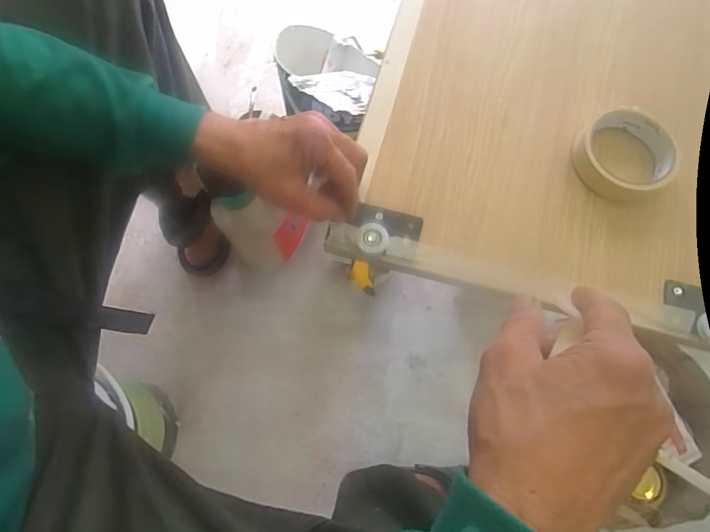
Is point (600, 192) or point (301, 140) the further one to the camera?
point (600, 192)

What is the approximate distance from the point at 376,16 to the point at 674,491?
3.488ft

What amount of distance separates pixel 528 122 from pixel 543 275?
0.172 meters

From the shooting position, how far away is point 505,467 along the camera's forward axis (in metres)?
0.174

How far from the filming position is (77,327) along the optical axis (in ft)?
1.319

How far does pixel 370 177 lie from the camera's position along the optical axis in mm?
433

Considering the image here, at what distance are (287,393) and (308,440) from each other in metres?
0.081

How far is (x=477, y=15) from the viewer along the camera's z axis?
1.670ft

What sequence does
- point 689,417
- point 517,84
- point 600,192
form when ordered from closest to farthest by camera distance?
point 600,192, point 517,84, point 689,417

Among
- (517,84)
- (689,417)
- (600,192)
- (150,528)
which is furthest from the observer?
(689,417)

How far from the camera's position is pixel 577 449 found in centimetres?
17.3

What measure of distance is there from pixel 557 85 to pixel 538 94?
0.90 inches

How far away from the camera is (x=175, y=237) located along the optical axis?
0.664 m

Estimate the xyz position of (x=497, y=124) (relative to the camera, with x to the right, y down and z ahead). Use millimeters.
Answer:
(151, -149, 460)

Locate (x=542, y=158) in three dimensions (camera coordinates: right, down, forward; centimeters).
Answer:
(19.1, -10.9, 44.2)

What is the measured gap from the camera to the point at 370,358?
72.6cm

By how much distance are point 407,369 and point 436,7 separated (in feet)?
1.702

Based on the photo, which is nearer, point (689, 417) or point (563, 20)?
point (563, 20)

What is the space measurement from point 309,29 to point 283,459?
26.45 inches

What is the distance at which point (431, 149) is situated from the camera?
44.9 cm

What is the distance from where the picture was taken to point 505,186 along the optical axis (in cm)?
43.5

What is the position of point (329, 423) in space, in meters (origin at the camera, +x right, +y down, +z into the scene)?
(-0.041, 0.252, 0.697)
